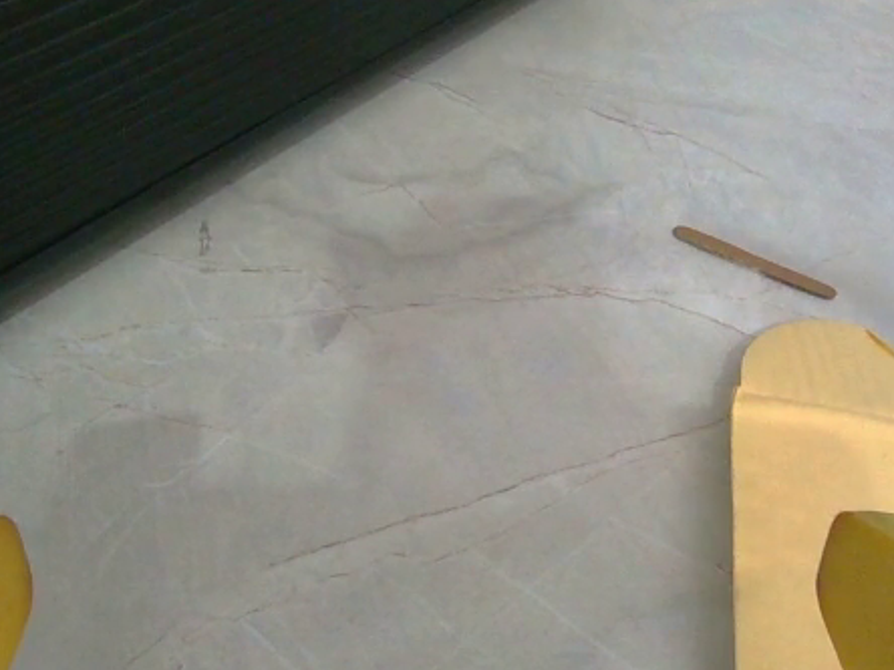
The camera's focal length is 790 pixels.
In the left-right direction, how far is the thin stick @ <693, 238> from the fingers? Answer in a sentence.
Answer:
The side offset from the fingertips to the thin stick @ <693, 238> works out to 6.9 centimeters right.
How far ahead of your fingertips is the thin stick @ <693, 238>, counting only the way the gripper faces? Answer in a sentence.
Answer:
Looking down the gripper's axis, the fingertips are behind the thin stick @ <693, 238> by 11.1 centimeters.
